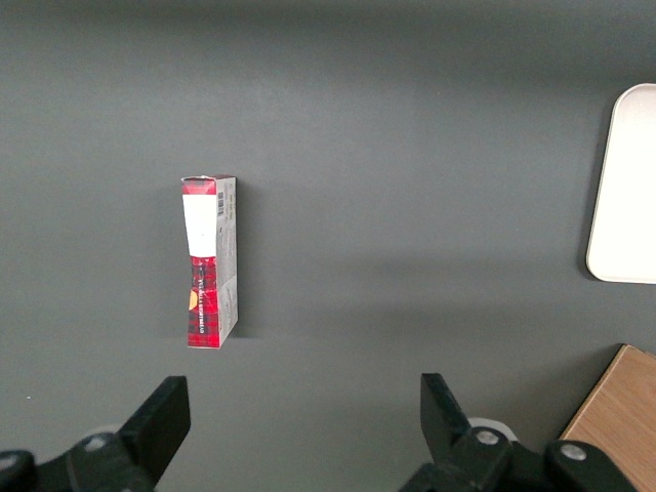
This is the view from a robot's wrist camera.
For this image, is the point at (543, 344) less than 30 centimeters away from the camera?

No.

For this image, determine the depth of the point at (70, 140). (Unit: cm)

Approx. 51.4 centimeters.

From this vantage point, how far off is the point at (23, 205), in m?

Approx. 0.531 meters.

